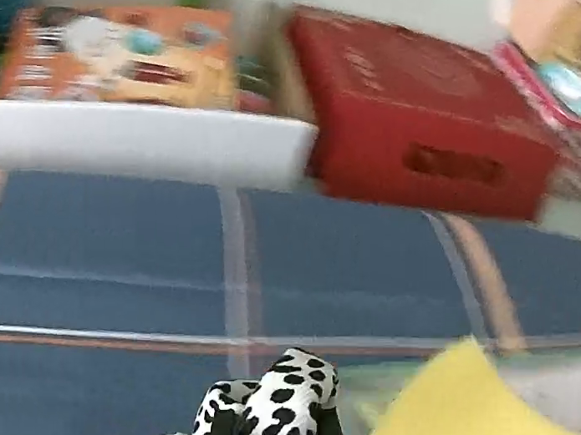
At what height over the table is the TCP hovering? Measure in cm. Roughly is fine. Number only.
16
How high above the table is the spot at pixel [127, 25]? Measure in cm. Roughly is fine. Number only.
4
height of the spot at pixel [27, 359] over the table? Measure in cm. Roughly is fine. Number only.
0
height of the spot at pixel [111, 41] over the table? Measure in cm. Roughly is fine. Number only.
3
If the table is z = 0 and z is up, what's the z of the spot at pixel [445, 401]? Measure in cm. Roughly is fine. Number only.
14
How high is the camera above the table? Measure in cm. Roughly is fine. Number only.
28
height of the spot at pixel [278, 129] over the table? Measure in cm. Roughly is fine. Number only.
3
